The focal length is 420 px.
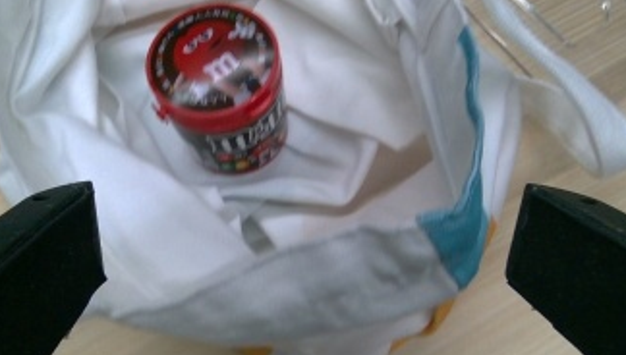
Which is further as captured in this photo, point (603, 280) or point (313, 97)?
point (313, 97)

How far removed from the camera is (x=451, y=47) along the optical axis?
0.558ft

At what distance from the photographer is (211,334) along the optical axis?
0.147 metres

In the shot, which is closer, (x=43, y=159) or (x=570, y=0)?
(x=43, y=159)

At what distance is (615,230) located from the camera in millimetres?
75

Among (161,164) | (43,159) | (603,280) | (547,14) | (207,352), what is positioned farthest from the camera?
(547,14)

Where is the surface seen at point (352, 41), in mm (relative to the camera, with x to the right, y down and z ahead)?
(24, -85, 271)

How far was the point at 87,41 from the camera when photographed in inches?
9.46

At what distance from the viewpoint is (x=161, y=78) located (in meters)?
0.191

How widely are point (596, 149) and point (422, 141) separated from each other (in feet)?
0.246

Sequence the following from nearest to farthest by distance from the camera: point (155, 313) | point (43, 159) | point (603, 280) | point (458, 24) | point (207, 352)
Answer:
1. point (603, 280)
2. point (155, 313)
3. point (458, 24)
4. point (43, 159)
5. point (207, 352)

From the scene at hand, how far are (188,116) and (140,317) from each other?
89 mm

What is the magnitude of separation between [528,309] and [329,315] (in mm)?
138

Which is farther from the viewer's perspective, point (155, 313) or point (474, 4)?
point (474, 4)

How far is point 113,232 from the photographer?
0.176 meters

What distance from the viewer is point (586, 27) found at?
300 mm

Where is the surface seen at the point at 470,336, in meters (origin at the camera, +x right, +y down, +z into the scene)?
(0.082, 0.084, 0.224)

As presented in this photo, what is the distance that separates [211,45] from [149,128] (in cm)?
9.8

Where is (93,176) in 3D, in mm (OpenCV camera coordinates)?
(-105, -1, 191)

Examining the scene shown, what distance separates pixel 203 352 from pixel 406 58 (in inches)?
7.32

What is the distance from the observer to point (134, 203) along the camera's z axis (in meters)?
0.182

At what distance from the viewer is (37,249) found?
66mm

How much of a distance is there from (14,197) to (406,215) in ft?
0.752
